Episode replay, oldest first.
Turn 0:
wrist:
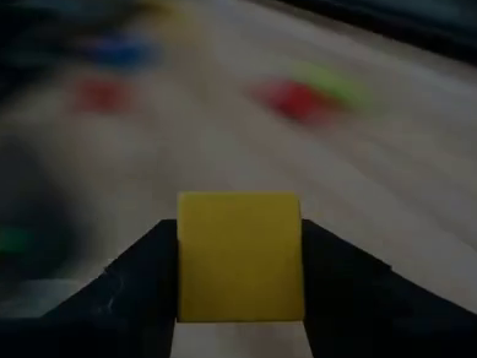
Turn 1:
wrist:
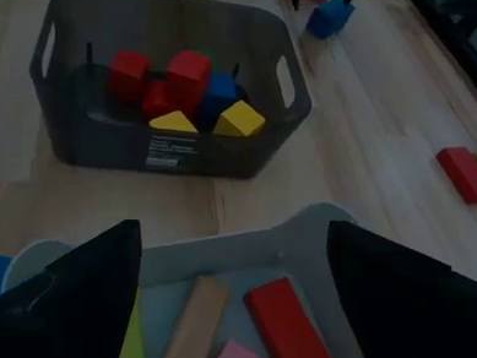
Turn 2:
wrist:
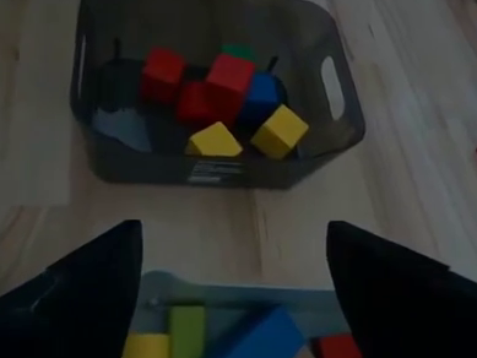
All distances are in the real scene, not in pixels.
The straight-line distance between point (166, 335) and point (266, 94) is 19.6cm.
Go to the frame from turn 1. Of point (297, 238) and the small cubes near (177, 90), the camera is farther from the small cubes near (177, 90).
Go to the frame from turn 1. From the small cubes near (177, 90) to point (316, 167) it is 14.8cm.
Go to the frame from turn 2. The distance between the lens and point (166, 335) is 25.3cm.
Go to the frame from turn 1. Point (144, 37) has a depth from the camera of 35.4cm.
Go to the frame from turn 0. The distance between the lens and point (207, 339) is 25.7cm.
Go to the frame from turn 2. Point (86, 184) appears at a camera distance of 28.6cm.
